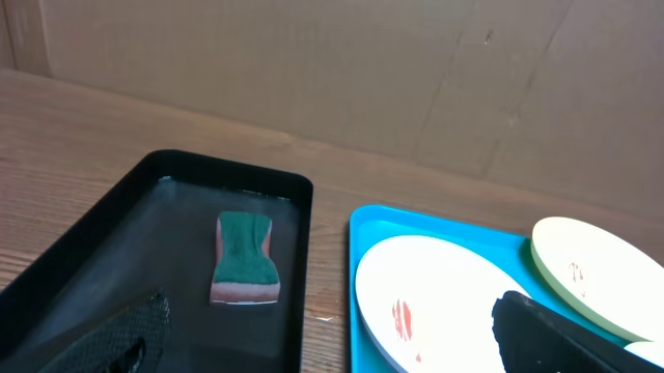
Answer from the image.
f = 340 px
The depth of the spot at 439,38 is 20.8 inches.
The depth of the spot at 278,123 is 23.7 inches.
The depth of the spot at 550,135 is 23.5 inches.
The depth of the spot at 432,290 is 13.5 inches.
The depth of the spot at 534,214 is 22.1 inches.
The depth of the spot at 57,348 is 2.4 inches.
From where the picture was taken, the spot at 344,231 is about 15.8 inches away.
